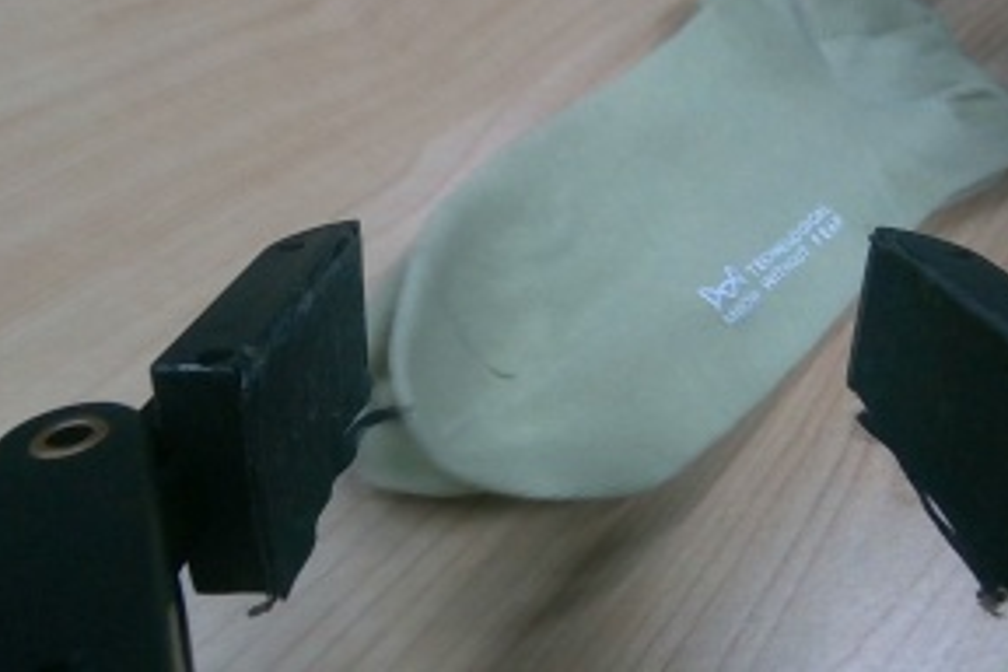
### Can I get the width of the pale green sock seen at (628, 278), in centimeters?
In reality, the pale green sock seen at (628, 278) is 7.3 centimeters wide.

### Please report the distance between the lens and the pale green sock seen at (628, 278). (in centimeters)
From the lens, the pale green sock seen at (628, 278) is about 16.3 centimeters away.

